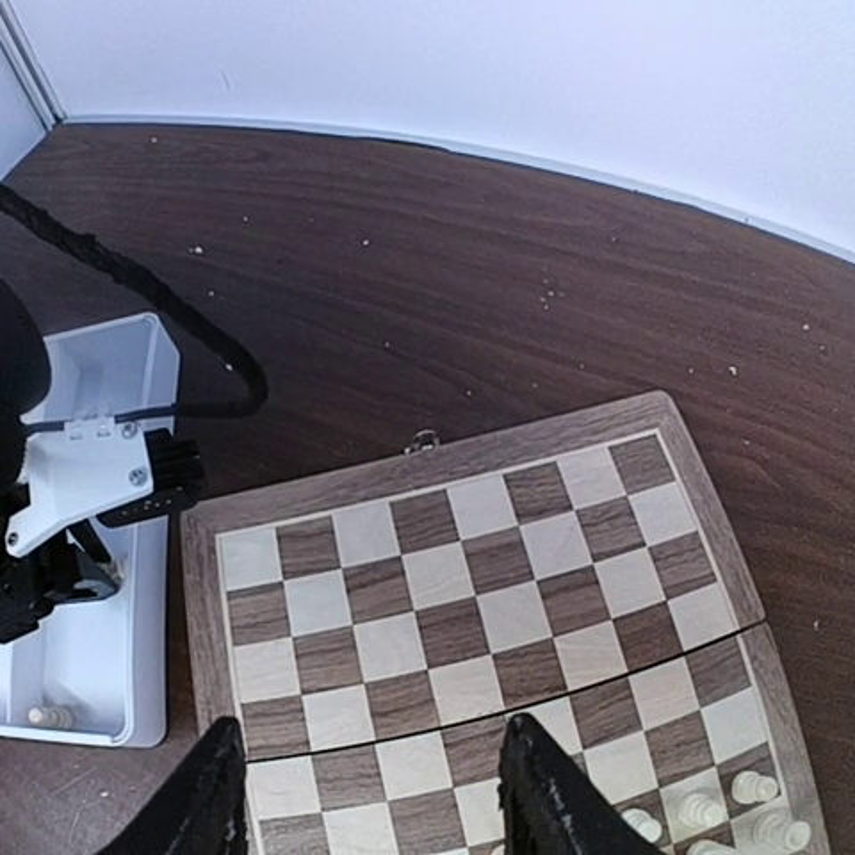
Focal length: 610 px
How far must I translate sideways so my jaws align with the white pawn at pixel (754,788)? -> 181 mm to the right, more or less.
The white tray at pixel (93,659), left or right of the fingertips, and how much? -> From here, 159 mm to the left.
gripper has to go left to reach the cream-white pawn at pixel (699,809)? -> no
Tell me how much farther the gripper must advance to line up with the cream-white pawn at pixel (699,809). -> Approx. 59 mm.
